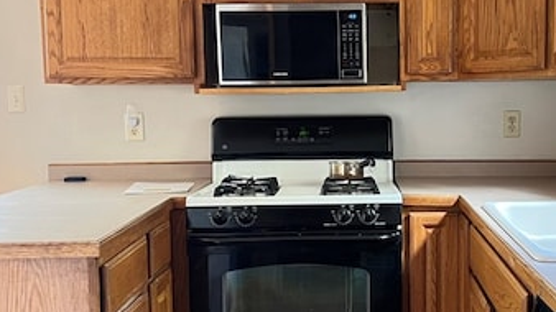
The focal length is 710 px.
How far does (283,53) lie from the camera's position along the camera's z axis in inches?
102

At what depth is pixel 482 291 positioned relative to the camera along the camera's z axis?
6.53 ft

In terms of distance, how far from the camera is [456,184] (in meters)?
2.65

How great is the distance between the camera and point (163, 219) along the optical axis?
2.35 m

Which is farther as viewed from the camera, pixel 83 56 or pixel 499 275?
pixel 83 56

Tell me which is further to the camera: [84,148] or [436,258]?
[84,148]

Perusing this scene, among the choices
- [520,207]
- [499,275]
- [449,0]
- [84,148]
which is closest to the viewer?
[499,275]

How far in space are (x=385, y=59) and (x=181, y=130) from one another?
36.0 inches

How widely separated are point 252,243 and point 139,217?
0.44 metres

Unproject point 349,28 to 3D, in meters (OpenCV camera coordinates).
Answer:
(0.26, -0.46, 2.56)

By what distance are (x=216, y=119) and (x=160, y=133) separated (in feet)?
0.85

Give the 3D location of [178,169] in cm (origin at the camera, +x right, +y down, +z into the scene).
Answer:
(-40, 6, 300)

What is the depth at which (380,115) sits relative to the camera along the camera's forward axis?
113 inches

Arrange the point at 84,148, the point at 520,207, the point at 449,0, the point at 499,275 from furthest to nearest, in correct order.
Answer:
the point at 84,148 → the point at 449,0 → the point at 520,207 → the point at 499,275

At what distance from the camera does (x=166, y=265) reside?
2386mm

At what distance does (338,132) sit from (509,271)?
1316 mm

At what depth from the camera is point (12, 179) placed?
3064mm

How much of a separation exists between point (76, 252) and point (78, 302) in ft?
0.42

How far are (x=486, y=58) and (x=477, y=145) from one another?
49 centimetres

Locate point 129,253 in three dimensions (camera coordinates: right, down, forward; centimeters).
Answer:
(-40, 27, 199)

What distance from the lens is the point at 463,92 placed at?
287 cm

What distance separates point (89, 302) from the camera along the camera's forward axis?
176cm
